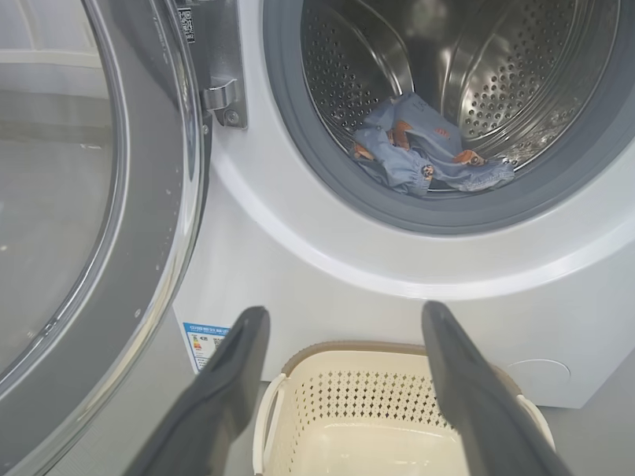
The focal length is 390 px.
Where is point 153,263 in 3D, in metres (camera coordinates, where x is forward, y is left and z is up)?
(0.217, 0.086, -0.014)

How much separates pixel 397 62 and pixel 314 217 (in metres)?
0.37

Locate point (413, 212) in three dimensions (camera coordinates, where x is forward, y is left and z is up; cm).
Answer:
(39.3, -10.1, 2.6)

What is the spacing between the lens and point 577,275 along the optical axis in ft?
1.26

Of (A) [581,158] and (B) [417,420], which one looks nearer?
(A) [581,158]

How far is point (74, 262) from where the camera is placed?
24.2cm

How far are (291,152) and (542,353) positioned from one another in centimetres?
39.6

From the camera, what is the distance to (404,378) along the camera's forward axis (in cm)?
49.9

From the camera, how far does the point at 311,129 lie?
35.2 cm

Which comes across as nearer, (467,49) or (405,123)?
(405,123)

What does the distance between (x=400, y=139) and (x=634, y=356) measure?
59.2 cm

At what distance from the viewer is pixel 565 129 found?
372 mm

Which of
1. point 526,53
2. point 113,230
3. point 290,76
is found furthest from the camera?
point 526,53

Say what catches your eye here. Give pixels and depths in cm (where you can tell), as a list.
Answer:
- basket (364, 451): 51.4 cm
- open door (11, 231)

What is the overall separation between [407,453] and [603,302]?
31.5cm

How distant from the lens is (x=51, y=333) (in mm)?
221

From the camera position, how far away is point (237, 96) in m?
0.34

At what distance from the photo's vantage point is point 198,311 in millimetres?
494
